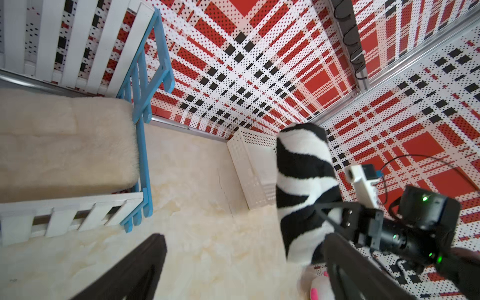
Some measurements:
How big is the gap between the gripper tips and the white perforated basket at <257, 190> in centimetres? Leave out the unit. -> 41.0
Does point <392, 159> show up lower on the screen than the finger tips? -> no
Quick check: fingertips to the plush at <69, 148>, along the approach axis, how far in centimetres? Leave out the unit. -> 12.6
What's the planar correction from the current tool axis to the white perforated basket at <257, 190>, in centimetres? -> 4.7 right, then 24.0 down
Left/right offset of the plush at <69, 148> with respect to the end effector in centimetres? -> 21.8 left
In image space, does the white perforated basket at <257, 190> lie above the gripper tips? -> yes
